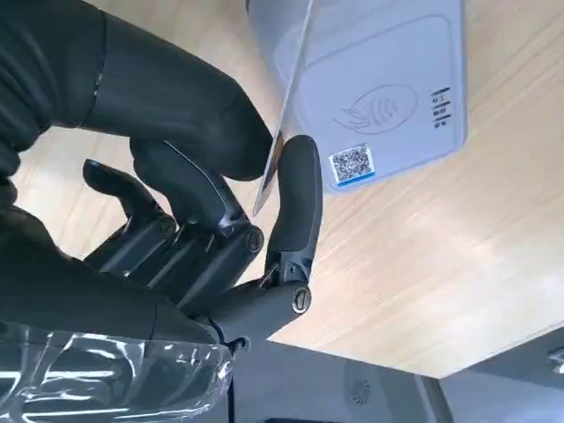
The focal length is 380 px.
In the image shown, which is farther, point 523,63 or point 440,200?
point 440,200

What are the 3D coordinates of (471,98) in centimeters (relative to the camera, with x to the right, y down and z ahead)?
(11.0, -6.5, 22.0)

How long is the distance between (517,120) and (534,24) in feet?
0.200

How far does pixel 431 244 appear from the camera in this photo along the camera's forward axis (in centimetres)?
32.1

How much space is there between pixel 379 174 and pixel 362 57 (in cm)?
7.1

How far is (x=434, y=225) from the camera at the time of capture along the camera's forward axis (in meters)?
0.300

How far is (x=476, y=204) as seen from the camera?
11.43 inches

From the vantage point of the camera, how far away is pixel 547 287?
0.412m

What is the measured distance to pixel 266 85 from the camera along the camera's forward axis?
0.199 meters

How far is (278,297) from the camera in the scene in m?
0.121

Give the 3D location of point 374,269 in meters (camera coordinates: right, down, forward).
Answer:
(0.081, 0.051, 0.335)

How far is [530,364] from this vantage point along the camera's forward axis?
2.866 m

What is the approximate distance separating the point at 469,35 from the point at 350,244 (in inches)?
6.44

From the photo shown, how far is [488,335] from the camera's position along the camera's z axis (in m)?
0.489

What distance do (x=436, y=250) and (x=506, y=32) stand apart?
18.5cm

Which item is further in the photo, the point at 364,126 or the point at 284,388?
the point at 284,388

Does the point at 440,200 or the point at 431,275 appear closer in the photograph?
the point at 440,200

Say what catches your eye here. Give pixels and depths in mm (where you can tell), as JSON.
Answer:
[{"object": "sensor", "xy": [379, 89], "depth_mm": 178}, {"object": "thin card", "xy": [287, 106]}]
